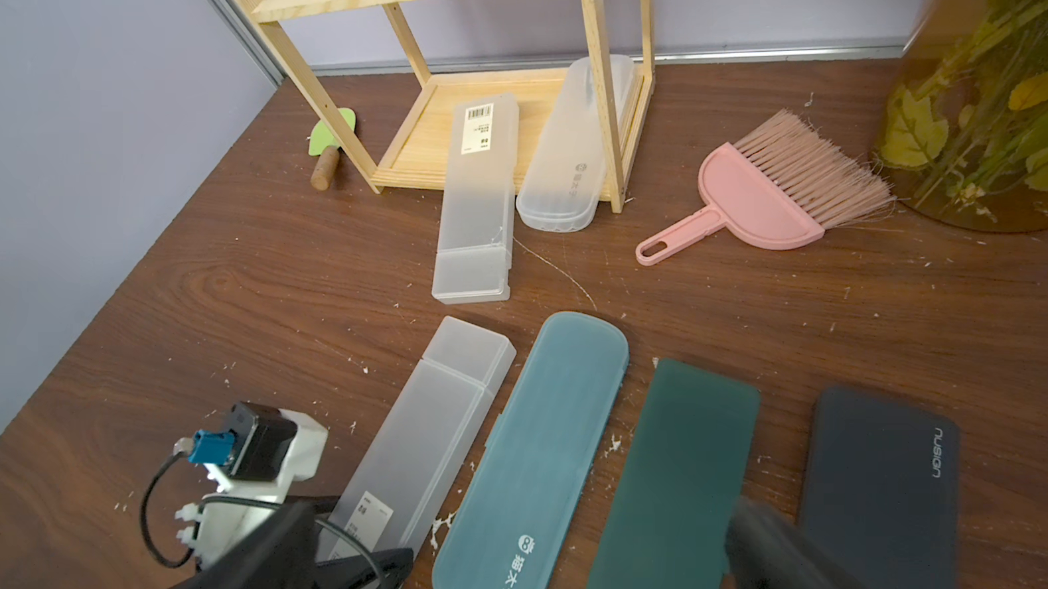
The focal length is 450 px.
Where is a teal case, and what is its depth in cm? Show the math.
Position in the image: (494, 564)
Edges: (482, 458), (579, 493)
Apparent span = sqrt((579 - 482)^2 + (493 - 458)^2) = 103 px
Real span ≈ 7.5 cm
Depth = focal length * real span / apparent span = 450 * 7.5 / 103 = 32.8 cm
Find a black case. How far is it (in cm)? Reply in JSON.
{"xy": [879, 487], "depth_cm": 25.7}
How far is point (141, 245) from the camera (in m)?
0.684
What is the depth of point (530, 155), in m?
0.483
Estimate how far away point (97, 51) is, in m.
0.614
